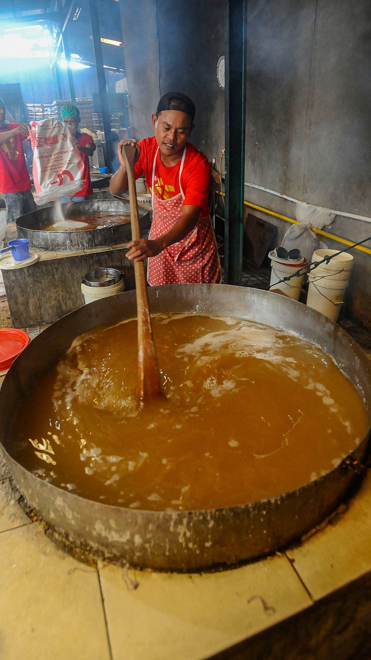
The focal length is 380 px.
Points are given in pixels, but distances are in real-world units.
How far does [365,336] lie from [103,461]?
3349 mm

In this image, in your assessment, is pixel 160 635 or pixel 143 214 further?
pixel 143 214

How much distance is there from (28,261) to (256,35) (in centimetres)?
467

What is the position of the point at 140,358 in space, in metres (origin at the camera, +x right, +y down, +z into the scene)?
(-0.25, 0.16, 2.09)

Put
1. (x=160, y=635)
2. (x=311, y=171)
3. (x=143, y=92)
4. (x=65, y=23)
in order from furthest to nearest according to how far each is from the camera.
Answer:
(x=65, y=23) > (x=143, y=92) > (x=311, y=171) > (x=160, y=635)

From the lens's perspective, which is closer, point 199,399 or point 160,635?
point 160,635

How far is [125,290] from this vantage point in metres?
4.50

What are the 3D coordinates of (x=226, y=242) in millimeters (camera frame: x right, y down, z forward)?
(415, -893, 3908)

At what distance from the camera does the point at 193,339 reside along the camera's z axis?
2.67 meters

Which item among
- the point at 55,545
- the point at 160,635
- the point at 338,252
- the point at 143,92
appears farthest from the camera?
the point at 143,92

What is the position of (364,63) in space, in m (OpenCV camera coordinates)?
(1.75, -2.60, 3.73)

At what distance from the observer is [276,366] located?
2.30 metres

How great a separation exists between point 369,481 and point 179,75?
932 centimetres

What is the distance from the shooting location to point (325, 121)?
14.6 ft

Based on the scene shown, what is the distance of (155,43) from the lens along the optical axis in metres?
8.93

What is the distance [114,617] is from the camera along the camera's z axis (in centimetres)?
122

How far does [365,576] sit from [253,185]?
597 centimetres

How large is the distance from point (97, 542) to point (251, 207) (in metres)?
5.96

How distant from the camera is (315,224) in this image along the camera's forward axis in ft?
15.6

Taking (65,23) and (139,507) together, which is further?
(65,23)

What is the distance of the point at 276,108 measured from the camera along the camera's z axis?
17.5 ft

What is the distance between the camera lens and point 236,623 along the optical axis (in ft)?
3.91

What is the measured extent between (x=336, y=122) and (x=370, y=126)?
562 mm
